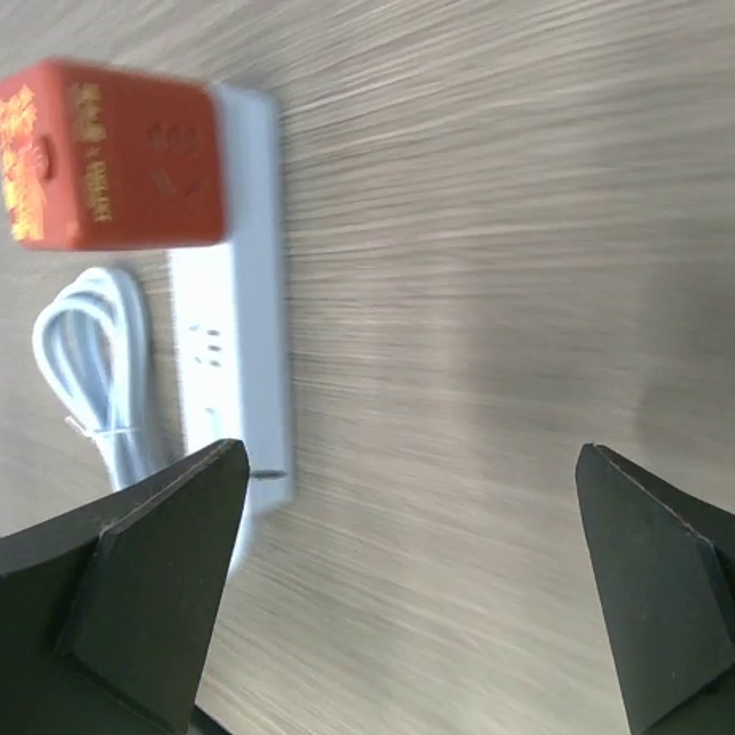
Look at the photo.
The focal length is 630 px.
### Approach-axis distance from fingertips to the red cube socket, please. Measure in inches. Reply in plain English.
In the gripper's forward direction, the gap from the tips to the red cube socket measures 3.8 in.

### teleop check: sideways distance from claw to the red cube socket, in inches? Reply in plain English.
I need to move sideways to line up with the red cube socket, and the move is 3.8 in left.

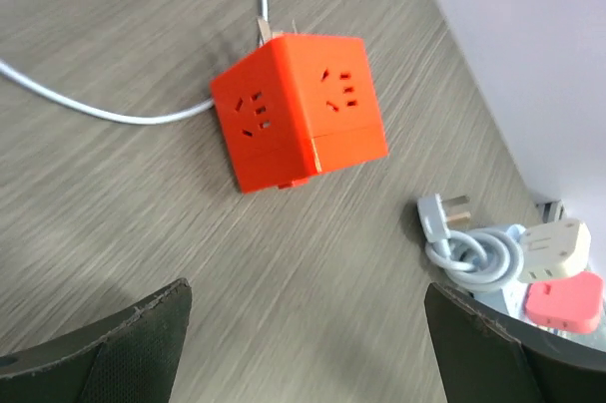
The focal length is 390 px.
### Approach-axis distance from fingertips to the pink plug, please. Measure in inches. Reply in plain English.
In the gripper's forward direction, the gap from the tips to the pink plug measures 3.7 in.

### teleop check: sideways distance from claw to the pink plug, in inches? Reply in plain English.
I need to move sideways to line up with the pink plug, and the move is 8.8 in right.

